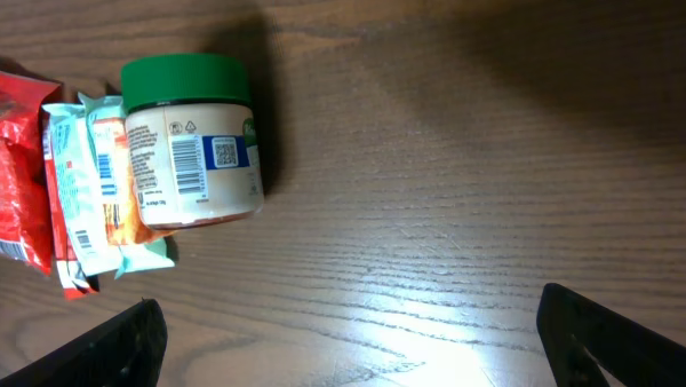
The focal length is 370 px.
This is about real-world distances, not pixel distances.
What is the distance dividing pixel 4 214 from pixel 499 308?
0.363 meters

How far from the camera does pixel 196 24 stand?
0.239 metres

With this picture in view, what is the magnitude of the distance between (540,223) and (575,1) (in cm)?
10.3

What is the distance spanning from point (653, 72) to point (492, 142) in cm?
7.0

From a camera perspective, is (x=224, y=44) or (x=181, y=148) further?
(x=224, y=44)

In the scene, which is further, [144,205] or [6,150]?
[6,150]

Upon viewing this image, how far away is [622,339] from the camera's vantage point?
0.068 m

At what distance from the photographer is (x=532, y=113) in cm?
17.6

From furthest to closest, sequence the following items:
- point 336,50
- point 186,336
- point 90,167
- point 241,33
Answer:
point 186,336
point 90,167
point 241,33
point 336,50

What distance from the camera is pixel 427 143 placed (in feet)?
0.640

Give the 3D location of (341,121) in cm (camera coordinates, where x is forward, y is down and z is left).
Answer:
(21.1, -4.1, 0.1)

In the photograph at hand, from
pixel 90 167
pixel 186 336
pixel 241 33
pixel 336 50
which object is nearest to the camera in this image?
pixel 336 50

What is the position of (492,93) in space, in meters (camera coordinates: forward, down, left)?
(0.181, -0.049, -0.073)

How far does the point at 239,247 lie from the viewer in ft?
0.815

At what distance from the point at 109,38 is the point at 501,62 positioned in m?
0.269

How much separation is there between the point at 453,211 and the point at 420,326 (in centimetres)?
6.9

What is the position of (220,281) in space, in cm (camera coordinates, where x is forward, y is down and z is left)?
(25.8, 6.1, 8.5)

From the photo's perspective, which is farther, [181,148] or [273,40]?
[273,40]

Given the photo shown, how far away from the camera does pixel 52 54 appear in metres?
0.293

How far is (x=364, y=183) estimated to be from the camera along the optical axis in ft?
0.691

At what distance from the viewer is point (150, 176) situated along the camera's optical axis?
179 mm

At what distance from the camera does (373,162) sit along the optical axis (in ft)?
0.679

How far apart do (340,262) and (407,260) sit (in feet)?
0.134
